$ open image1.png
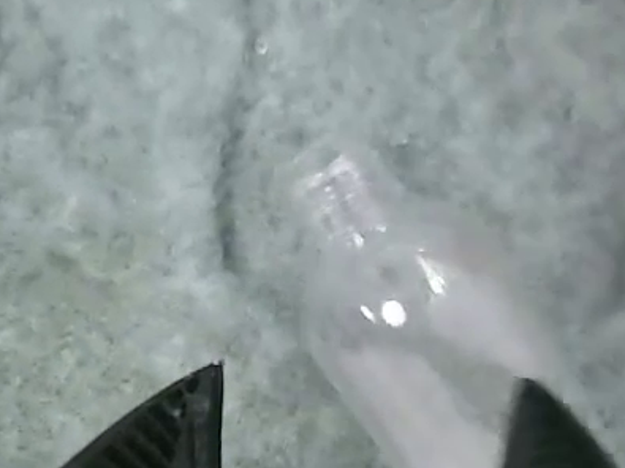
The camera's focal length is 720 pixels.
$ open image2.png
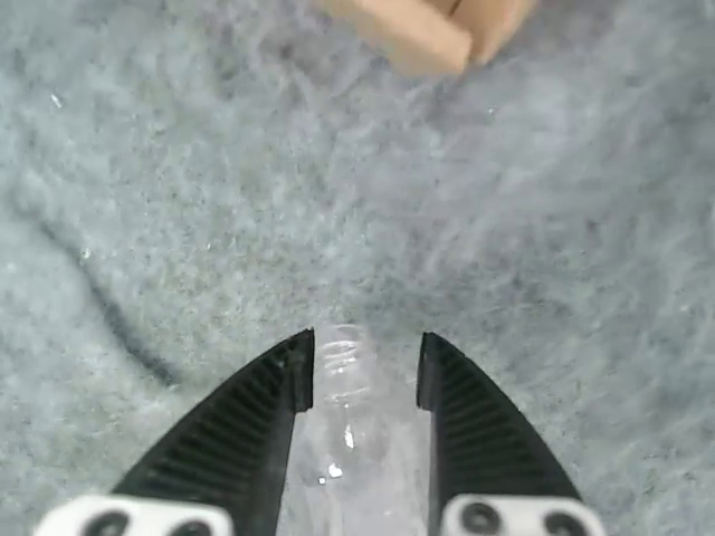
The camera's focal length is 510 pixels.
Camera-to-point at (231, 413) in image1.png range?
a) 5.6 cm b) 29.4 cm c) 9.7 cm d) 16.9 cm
d) 16.9 cm
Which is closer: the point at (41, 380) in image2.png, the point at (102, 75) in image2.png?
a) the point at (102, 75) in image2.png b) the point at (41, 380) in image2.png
a) the point at (102, 75) in image2.png
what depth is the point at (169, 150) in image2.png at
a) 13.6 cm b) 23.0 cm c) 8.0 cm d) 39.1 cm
a) 13.6 cm
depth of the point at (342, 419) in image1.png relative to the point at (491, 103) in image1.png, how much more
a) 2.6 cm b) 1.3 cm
a) 2.6 cm
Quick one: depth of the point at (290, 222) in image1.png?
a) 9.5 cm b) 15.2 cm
b) 15.2 cm
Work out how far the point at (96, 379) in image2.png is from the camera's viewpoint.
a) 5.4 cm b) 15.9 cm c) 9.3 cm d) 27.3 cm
b) 15.9 cm
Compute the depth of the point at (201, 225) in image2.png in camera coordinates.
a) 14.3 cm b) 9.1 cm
a) 14.3 cm
